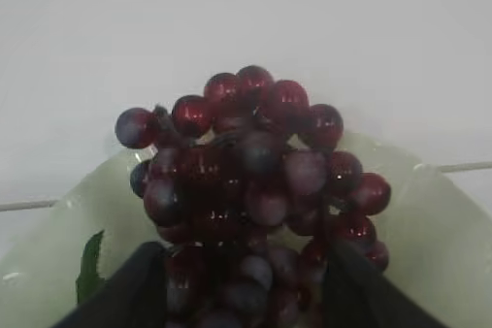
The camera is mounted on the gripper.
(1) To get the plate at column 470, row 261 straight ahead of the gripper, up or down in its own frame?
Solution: down
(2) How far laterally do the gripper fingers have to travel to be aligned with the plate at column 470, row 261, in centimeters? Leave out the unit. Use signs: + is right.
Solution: +10
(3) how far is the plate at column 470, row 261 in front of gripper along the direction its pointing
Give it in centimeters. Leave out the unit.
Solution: 7
